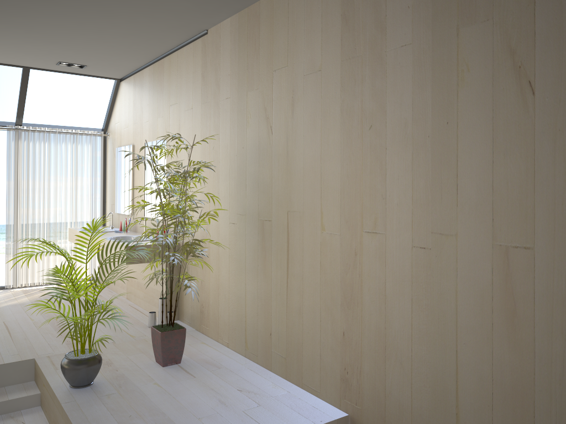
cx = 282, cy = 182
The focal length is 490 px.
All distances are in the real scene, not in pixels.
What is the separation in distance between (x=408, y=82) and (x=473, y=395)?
1.54m

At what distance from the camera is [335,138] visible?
3.00m

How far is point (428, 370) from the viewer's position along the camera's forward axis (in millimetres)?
2420

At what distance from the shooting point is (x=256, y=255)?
3714 mm

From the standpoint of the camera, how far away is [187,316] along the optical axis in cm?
472

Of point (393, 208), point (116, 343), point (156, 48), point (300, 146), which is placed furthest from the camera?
point (156, 48)

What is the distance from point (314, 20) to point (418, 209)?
1460mm

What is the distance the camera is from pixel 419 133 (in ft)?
8.13

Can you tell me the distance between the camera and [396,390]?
2.59m

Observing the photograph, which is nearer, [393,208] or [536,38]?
[536,38]

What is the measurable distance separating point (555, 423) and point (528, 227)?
773 millimetres

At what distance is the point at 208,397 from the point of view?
3.09 metres

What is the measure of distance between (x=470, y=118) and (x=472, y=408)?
1.32m

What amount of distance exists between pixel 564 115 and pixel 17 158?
6.24 metres

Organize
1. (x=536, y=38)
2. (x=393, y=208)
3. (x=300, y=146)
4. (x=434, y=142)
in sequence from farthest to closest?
(x=300, y=146) → (x=393, y=208) → (x=434, y=142) → (x=536, y=38)

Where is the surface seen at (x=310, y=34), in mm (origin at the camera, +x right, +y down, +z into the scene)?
(183, -972, 3206)

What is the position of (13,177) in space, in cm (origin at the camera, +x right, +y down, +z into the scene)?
(-346, -7, 628)

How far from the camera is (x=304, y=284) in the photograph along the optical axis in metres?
3.23

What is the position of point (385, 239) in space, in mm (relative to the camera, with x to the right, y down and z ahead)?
(557, 311, 2657)

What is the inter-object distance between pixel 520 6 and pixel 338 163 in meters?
1.29

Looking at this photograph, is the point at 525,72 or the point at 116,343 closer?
the point at 525,72

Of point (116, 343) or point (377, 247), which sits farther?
point (116, 343)

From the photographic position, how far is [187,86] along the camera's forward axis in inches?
188
